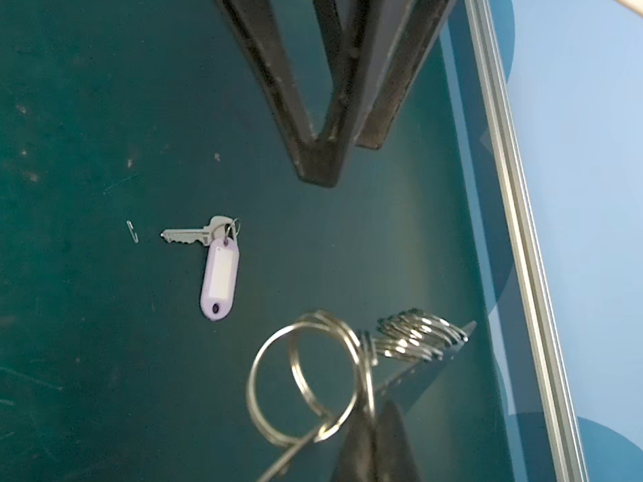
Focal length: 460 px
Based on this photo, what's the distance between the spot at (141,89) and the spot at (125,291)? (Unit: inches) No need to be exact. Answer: 5
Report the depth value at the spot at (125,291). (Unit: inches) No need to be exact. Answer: 10
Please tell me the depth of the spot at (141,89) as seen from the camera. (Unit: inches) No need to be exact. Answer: 11
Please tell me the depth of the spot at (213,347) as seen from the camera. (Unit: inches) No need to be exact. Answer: 12
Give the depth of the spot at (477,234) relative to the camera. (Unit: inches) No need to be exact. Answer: 26
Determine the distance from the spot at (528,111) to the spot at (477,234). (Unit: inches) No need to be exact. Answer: 7
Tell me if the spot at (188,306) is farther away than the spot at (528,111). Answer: no
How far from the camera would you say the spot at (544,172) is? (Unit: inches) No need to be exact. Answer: 24
